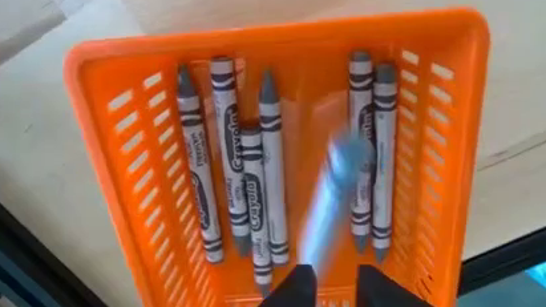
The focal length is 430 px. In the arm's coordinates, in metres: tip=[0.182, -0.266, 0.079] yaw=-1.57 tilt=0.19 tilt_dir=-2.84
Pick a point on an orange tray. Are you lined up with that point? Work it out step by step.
Orange tray: at (197, 294)
Going straight down, the gripper lands at: (312, 158)
Error right in the image ~ -0.053 m
Error up in the image ~ -0.057 m
Image right, in the arm's axes = (cos(yaw), sin(yaw)) = (cos(-1.57), sin(-1.57)) = (0.001, -1.000)
Image up, in the arm's axes = (-sin(yaw), cos(yaw)) = (1.000, 0.001)
Move = error right * image right + error up * image up = -0.053 * (0.001, -1.000) + (-0.057) * (1.000, 0.001) = (-0.057, 0.053) m
New position = tip + move = (0.182, -0.266) + (-0.057, 0.053) = (0.125, -0.213) m
Length of the move = sqrt((-0.057)**2 + 0.053**2) = 0.078 m
Lined up (within 0.02 m)? 0.078 >= 0.02, so no
